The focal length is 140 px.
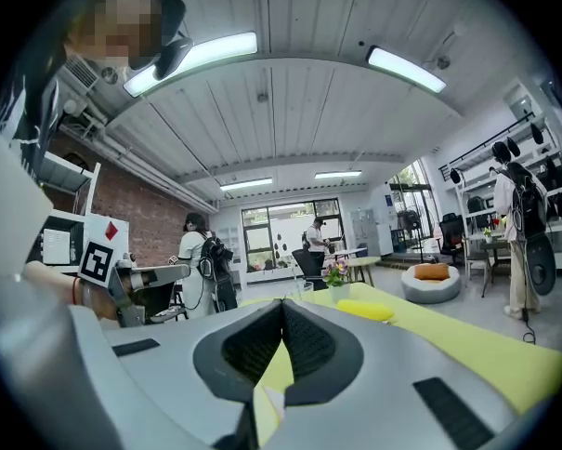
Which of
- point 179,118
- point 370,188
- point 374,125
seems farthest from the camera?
point 370,188

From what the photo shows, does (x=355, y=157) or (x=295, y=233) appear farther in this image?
(x=295, y=233)

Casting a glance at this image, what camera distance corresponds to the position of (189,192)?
2955mm

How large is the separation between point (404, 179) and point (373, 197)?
1.472 m

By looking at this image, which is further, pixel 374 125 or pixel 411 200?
pixel 411 200

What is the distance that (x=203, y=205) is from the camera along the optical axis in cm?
385.4

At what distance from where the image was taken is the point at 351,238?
4155mm

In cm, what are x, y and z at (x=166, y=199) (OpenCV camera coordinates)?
(-258.2, -60.0, 266.1)

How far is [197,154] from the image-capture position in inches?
91.11

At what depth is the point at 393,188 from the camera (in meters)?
4.090

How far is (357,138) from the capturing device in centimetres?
235.9

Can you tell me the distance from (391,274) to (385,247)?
53.66 inches

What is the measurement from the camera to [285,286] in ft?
12.231

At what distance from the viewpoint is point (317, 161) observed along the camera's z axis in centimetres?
285.6

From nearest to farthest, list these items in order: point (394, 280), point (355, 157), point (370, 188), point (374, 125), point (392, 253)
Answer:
point (374, 125), point (394, 280), point (355, 157), point (392, 253), point (370, 188)

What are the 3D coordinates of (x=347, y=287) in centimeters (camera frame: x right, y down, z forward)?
(24.5, 22.9, 45.8)

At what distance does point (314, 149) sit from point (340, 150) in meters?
0.609

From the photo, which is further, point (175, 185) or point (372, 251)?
point (372, 251)

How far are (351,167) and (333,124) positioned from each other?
69.62 inches

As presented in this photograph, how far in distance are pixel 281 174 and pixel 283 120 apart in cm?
168.7

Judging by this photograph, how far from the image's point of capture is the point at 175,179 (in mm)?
2822

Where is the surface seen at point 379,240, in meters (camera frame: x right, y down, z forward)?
(3.136, 0.466, 3.914)

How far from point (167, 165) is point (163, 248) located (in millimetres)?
1727
